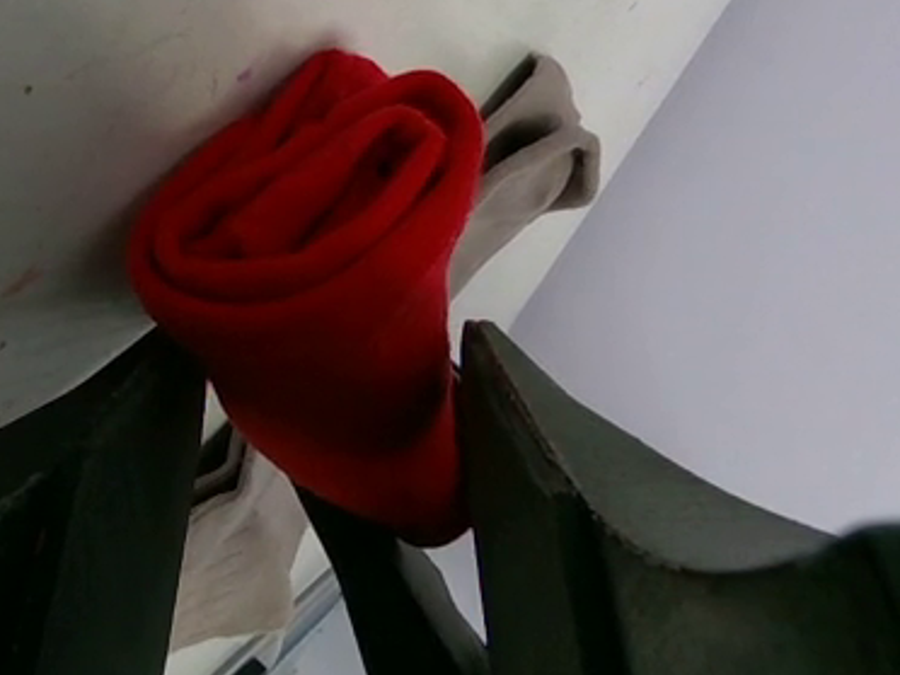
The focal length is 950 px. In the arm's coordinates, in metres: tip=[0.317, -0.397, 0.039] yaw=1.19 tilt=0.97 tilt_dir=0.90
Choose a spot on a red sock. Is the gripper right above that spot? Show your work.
Red sock: pixel (293, 245)
Spot straight below the gripper: (331, 334)
Gap right in the picture ≈ -0.002 m
Gap up in the picture ≈ 0.032 m
Picture right, in the arm's axes = (cos(yaw), sin(yaw)) = (cos(1.19), sin(1.19)) = (0.372, 0.928)
Picture up, in the arm's axes = (-sin(yaw), cos(yaw)) = (-0.928, 0.372)
Move = gap right · picture right + gap up · picture up = -0.002 · (0.372, 0.928) + 0.032 · (-0.928, 0.372) = (-0.030, 0.010) m
Target = tip + move = (0.317, -0.397) + (-0.030, 0.010) = (0.287, -0.387) m
Distance to move = √((-0.030)² + 0.010²) = 0.032 m
Lined up (within 0.02 m)? 0.032 ≥ 0.02, so no
